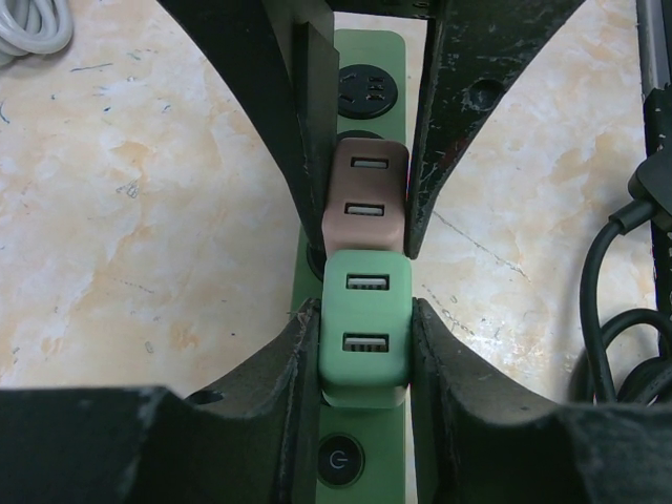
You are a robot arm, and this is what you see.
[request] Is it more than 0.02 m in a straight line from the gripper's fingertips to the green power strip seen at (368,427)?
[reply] yes
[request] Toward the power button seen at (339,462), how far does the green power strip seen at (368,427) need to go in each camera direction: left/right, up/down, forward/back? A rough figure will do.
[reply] left by 0.01 m, then down by 0.01 m, then back by 0.01 m
